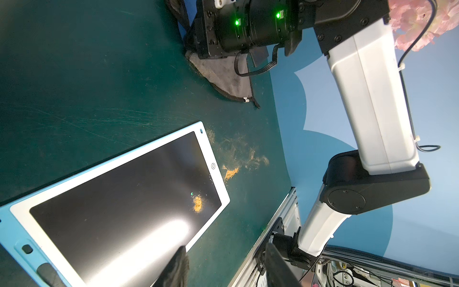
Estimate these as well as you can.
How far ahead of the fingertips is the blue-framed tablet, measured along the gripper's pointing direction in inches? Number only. 3
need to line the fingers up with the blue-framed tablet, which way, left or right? left
